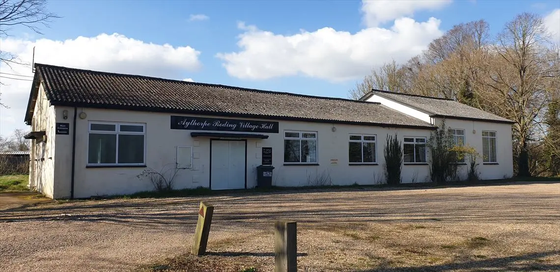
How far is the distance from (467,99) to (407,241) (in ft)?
97.5

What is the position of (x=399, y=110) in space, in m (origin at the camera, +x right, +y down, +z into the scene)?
(7.19, -1.55, 25.42)

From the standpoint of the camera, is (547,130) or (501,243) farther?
(547,130)

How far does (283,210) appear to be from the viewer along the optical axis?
34.8ft

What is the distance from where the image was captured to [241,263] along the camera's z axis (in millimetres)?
5340

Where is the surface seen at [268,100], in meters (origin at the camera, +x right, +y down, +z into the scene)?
(-0.56, -1.73, 20.59)

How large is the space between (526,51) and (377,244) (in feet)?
91.1

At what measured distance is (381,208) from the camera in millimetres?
10961

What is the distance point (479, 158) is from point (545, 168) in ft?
24.3

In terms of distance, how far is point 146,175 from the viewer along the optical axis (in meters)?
14.8

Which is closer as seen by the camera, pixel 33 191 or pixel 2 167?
pixel 33 191

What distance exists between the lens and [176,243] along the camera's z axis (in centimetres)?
659

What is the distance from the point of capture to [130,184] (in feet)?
47.5

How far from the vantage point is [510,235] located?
24.1 ft

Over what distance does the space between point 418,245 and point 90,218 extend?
6.65 meters

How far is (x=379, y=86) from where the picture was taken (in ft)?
128

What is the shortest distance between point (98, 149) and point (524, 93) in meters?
26.9

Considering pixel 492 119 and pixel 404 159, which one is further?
pixel 492 119

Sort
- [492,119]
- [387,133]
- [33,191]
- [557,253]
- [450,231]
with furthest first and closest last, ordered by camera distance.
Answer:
[492,119] → [387,133] → [33,191] → [450,231] → [557,253]

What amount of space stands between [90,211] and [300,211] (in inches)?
201

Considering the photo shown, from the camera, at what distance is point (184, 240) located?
683 centimetres

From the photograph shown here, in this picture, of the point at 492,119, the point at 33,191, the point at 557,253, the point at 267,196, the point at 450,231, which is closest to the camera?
the point at 557,253

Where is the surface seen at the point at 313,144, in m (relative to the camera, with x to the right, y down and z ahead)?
(1.50, 0.36, 18.80)
